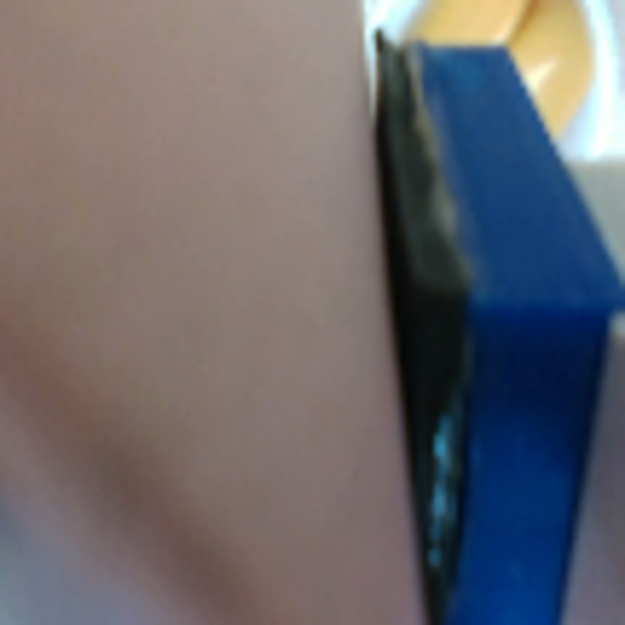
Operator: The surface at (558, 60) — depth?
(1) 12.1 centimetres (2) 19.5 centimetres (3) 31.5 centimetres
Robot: 3
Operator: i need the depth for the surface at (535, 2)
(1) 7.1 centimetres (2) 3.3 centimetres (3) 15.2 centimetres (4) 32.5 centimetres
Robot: 4
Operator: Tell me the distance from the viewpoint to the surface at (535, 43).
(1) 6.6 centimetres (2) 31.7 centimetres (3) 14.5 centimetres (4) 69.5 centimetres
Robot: 2
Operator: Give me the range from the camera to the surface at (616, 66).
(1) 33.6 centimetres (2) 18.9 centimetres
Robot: 1
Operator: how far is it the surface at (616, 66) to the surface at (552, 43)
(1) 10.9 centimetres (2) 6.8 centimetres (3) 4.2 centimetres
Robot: 3
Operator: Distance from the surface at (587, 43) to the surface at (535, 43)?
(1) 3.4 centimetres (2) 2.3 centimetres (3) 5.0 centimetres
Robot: 2
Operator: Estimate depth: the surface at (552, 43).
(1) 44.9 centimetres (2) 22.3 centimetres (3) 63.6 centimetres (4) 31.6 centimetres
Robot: 4
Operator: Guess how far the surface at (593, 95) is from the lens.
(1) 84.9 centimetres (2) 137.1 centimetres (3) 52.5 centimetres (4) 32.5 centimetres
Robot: 4
